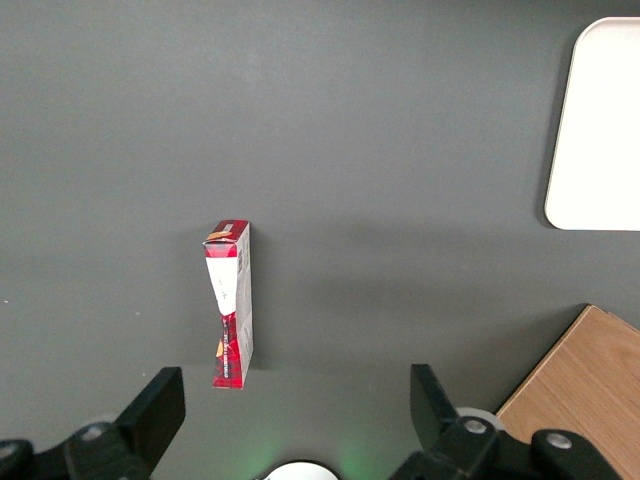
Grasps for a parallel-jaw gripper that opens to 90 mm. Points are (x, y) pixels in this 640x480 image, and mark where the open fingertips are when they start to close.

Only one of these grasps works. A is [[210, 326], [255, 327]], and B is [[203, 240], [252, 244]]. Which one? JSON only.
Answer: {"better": "A", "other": "off_balance"}

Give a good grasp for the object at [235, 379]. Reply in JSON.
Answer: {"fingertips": [[211, 301], [254, 300]]}

